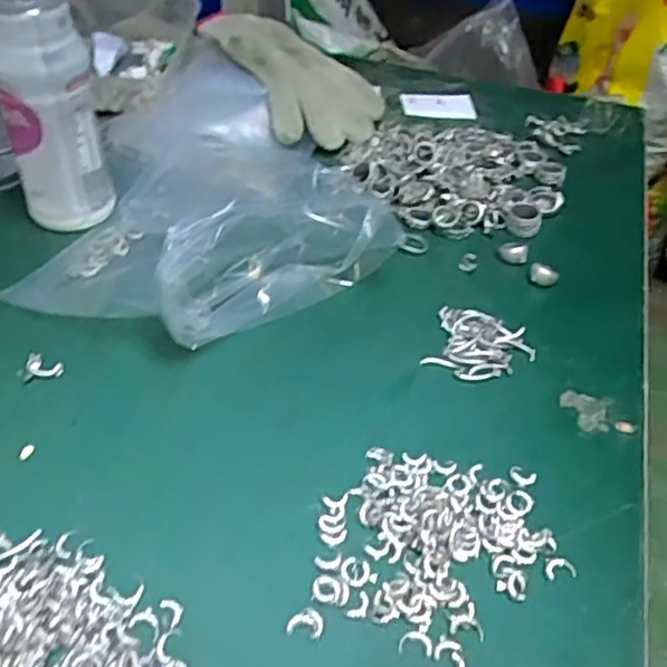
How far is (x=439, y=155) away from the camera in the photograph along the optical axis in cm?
64.8

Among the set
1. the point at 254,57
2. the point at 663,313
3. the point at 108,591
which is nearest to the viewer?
the point at 108,591

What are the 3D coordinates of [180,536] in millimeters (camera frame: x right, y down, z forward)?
(-80, 106, 361)

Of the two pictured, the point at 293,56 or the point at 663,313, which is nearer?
the point at 293,56

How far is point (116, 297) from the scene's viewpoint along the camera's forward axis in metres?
0.464

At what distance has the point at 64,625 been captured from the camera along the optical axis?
32.2cm

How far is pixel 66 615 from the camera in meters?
0.325

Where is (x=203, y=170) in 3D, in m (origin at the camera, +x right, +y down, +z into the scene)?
(-0.112, -0.141, 0.595)

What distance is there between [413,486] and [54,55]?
1.175 ft

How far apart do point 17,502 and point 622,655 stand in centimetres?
31.6

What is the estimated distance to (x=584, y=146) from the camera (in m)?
0.697

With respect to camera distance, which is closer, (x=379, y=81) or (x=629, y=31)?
(x=379, y=81)

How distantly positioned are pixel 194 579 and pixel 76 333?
187 millimetres

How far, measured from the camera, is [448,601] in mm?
342

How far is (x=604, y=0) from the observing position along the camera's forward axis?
135.0cm

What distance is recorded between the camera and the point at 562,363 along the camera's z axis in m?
0.469

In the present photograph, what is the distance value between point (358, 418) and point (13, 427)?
0.204 metres

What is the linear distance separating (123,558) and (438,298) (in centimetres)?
27.8

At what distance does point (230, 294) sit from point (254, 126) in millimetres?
227

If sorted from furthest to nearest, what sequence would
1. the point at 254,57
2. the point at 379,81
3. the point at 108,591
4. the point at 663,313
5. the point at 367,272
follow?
the point at 663,313 → the point at 379,81 → the point at 254,57 → the point at 367,272 → the point at 108,591

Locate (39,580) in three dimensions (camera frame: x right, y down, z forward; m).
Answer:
(-0.141, 0.118, 0.333)

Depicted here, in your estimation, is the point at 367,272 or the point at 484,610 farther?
the point at 367,272

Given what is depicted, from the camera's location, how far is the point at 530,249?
545 millimetres
